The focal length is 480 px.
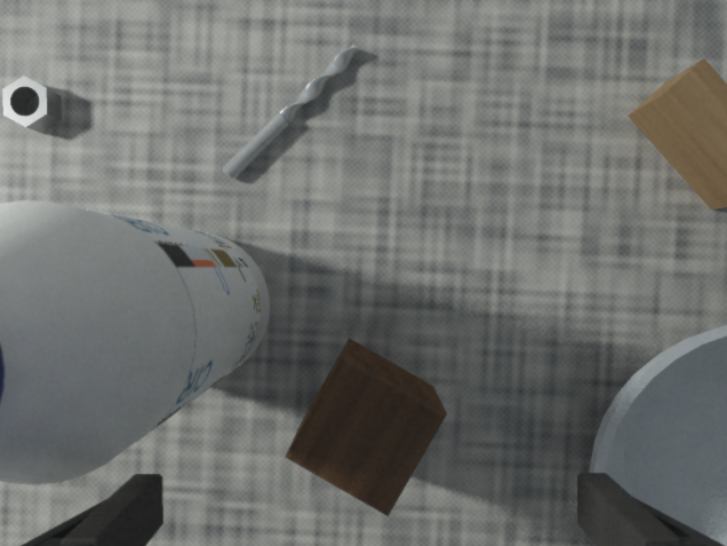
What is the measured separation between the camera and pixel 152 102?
182mm

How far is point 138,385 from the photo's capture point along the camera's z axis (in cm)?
8.9

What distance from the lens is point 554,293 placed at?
0.589ft

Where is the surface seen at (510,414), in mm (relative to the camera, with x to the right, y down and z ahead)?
(55, 53, 180)

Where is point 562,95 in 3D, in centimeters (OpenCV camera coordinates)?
(7.4, -6.6, 17.8)

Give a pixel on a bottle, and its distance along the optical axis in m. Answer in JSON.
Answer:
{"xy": [110, 332], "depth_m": 0.083}

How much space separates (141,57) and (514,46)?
14.0cm

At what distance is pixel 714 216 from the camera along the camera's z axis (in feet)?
0.583

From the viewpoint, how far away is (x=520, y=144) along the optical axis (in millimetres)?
179

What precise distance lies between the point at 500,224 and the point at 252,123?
0.101 metres

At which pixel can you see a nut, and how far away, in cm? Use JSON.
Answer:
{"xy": [21, 101], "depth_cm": 17.9}

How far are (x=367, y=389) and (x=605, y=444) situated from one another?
0.073m

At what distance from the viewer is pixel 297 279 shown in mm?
181

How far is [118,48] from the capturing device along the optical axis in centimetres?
18.2

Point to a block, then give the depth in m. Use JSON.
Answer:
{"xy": [693, 129], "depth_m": 0.157}

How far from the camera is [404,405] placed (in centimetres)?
14.5

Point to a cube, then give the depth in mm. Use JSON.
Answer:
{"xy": [367, 427], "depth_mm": 145}

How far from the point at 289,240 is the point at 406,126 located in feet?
0.201
